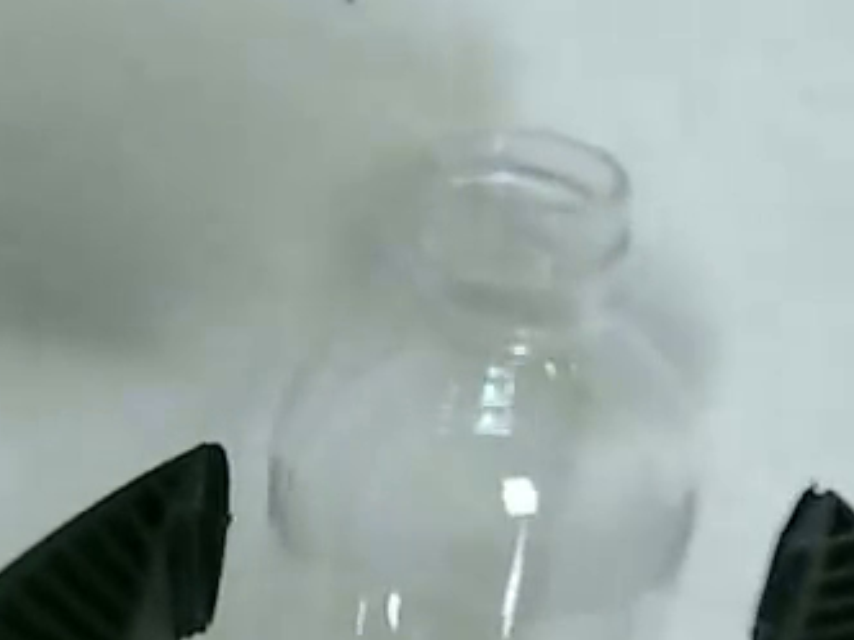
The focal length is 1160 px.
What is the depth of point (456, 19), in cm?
11.8
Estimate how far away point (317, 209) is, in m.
0.129
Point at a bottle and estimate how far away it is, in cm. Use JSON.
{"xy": [484, 451], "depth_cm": 13.9}
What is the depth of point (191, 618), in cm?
12.4
